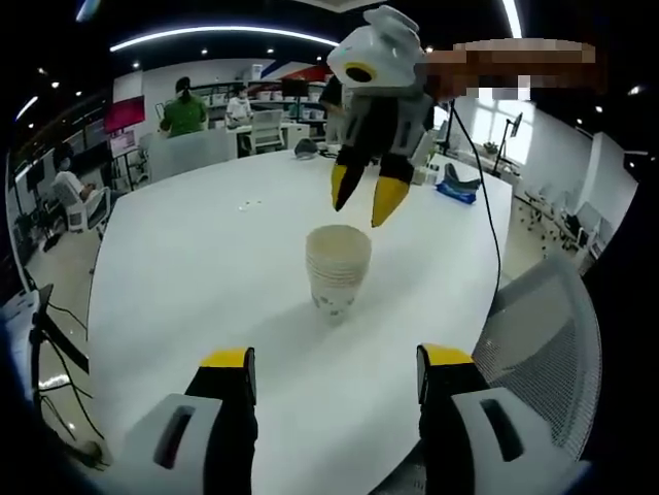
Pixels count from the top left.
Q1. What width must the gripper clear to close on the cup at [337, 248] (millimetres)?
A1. 67

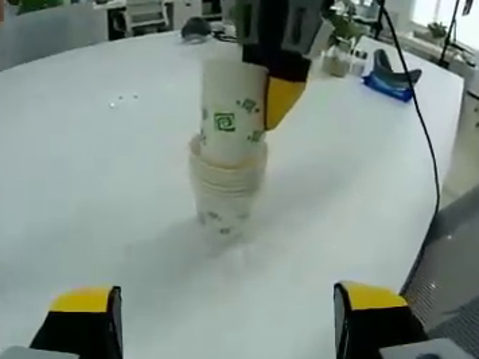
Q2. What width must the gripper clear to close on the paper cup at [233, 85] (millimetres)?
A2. 52

